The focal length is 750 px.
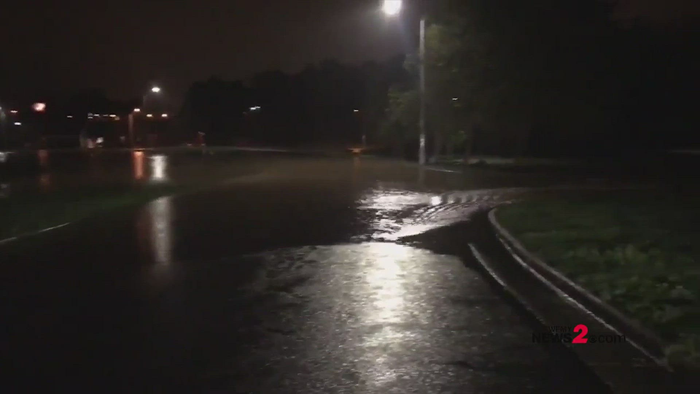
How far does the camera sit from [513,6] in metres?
35.2

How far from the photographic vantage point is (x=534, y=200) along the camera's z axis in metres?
20.3

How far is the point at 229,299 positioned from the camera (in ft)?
30.5

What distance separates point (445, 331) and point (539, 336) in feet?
3.07

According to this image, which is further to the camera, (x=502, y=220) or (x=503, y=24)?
(x=503, y=24)

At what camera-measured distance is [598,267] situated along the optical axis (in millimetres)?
10523

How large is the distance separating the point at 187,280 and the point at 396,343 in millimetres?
4219

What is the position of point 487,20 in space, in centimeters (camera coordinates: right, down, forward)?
(650, -832, 3538)

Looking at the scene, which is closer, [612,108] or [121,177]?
[121,177]

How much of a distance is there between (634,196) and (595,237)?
8.93 meters

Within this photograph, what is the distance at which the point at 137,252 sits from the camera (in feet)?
42.9

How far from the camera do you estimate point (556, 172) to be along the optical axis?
34.0 m

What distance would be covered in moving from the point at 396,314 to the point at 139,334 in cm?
279

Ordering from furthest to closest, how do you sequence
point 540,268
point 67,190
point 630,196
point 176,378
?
point 67,190, point 630,196, point 540,268, point 176,378

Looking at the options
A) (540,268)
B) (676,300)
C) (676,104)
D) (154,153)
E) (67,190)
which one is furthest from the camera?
(154,153)

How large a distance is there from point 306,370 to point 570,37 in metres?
32.2

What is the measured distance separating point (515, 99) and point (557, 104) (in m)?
2.29

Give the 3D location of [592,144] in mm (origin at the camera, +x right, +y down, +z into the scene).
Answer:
(16326, -3526, 50500)

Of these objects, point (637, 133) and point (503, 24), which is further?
point (637, 133)

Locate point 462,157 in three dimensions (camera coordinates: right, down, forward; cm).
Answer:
(735, -255, 4878)

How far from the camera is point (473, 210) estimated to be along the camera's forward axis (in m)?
19.1

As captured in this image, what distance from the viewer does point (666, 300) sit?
8445 millimetres

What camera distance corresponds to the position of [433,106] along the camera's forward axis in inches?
1571
